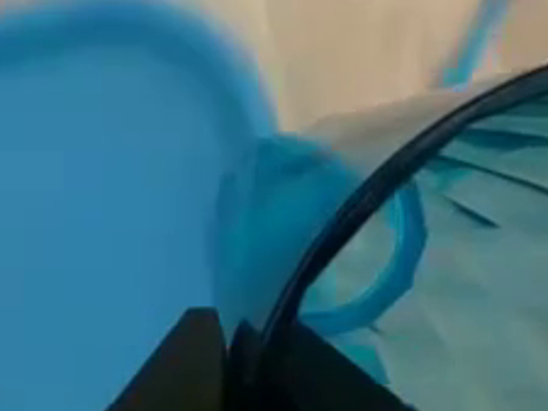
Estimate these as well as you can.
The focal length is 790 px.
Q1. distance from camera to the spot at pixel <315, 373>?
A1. approximately 0.084 m

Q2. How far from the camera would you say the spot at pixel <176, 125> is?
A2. approximately 0.318 m

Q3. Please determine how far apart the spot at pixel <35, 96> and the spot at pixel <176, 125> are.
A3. approximately 0.058 m

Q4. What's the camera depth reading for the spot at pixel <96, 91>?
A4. approximately 0.309 m

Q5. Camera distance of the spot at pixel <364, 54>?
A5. approximately 0.342 m

